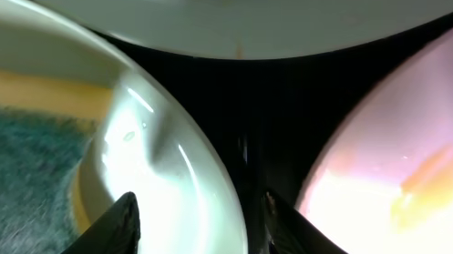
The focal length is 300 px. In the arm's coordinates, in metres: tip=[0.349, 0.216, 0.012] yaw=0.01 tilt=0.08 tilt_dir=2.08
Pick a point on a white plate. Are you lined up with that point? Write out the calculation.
White plate: pixel (394, 161)
Spot straight below the gripper: (192, 182)
Gap right in the image: about 0.065 m
Gap up in the image: about 0.016 m
Image right, in the arm's axes = (cos(yaw), sin(yaw)) = (cos(0.01), sin(0.01)) = (1.000, 0.010)
Image up, in the arm's axes = (-sin(yaw), cos(yaw)) = (-0.010, 1.000)
Move = gap right * image right + gap up * image up = 0.065 * (1.000, 0.010) + 0.016 * (-0.010, 1.000) = (0.065, 0.017) m
New position = tip + move = (0.349, 0.216) + (0.065, 0.017) = (0.414, 0.233) m
Length of the move = sqrt(0.065^2 + 0.017^2) = 0.067 m
Lined up (within 0.02 m)? 0.067 >= 0.02, so no
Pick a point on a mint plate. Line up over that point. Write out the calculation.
Mint plate: pixel (176, 180)
Spot straight below the gripper: (192, 182)
Gap right in the image: about -0.006 m
Gap up in the image: about 0.001 m
Image right, in the arm's axes = (cos(yaw), sin(yaw)) = (cos(0.01), sin(0.01)) = (1.000, 0.010)
Image up, in the arm's axes = (-sin(yaw), cos(yaw)) = (-0.010, 1.000)
Move = gap right * image right + gap up * image up = -0.006 * (1.000, 0.010) + 0.001 * (-0.010, 1.000) = (-0.006, 0.001) m
New position = tip + move = (0.349, 0.216) + (-0.006, 0.001) = (0.343, 0.217) m
Length of the move = sqrt((-0.006)^2 + 0.001^2) = 0.006 m
Lined up to begin with (within 0.02 m)? 0.006 < 0.02, so yes
